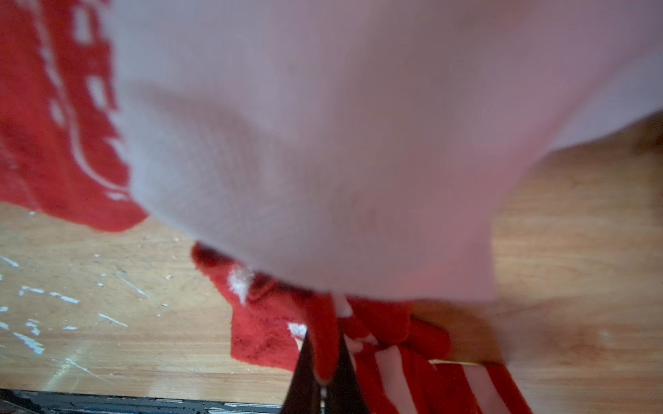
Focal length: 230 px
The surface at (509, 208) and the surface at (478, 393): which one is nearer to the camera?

The surface at (509, 208).

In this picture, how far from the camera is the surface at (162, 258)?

0.111 m.

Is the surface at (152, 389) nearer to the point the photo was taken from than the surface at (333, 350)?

Nope.

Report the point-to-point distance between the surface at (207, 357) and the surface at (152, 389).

0.122 m.

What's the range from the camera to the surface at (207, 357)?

0.176 m.

